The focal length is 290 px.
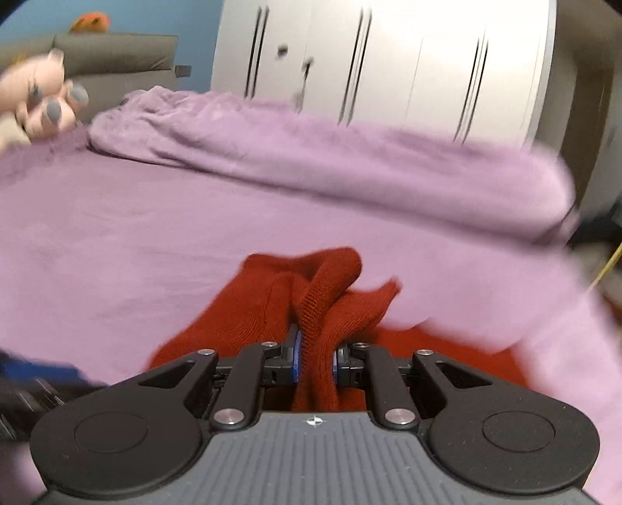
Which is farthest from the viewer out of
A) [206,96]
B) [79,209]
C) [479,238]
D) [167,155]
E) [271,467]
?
[206,96]

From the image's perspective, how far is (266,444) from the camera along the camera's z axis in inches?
1.89

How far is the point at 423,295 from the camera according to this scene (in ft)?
1.16

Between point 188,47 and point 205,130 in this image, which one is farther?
point 188,47

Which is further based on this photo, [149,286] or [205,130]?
[205,130]

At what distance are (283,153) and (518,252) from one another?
0.57 meters

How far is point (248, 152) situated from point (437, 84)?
1.59 metres

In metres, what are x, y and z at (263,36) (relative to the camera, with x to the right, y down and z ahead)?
(-0.383, -1.735, 1.681)

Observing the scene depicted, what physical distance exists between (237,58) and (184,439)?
2.52 metres

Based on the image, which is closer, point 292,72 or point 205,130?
point 205,130

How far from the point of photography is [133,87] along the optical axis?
44.39 inches

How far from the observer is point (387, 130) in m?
0.81

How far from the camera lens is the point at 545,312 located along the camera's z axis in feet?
1.13

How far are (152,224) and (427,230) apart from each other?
486 mm

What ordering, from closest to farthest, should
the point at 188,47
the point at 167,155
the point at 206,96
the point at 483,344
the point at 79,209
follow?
the point at 483,344 < the point at 79,209 < the point at 167,155 < the point at 206,96 < the point at 188,47

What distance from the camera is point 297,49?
1.67 metres

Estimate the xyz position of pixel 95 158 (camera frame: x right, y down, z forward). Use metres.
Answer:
(-0.678, -0.328, 0.662)

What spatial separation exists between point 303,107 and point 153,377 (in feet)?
7.09

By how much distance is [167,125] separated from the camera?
695mm

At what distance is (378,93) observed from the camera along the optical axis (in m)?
1.67

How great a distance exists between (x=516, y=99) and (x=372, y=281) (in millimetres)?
1910

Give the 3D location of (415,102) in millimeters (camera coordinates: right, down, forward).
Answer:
(667, -1067, 1611)

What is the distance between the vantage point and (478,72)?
1338 mm
